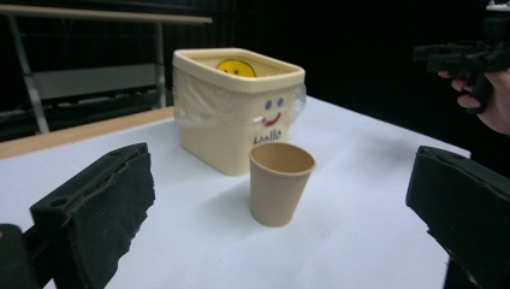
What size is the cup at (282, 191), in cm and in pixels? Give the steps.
Real span ≈ 9.9 cm
Edges: (282, 142), (282, 225)
Span in the image = 225 - 142 = 83 px
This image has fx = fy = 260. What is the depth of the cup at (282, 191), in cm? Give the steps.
Depth = focal length * real span / span in the image = 260 * 9.9 / 83 = 31.0 cm
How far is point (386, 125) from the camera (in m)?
0.656
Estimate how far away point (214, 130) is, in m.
0.373
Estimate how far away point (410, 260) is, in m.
0.289
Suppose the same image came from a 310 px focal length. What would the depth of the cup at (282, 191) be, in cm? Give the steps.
Depth = focal length * real span / span in the image = 310 * 9.9 / 83 = 37.0 cm
